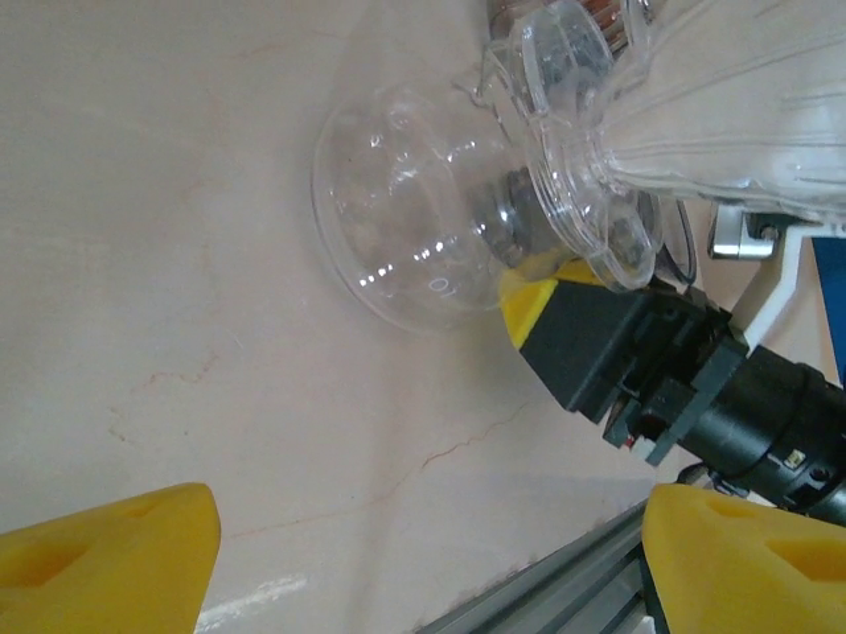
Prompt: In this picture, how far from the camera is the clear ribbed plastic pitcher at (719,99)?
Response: 149 millimeters

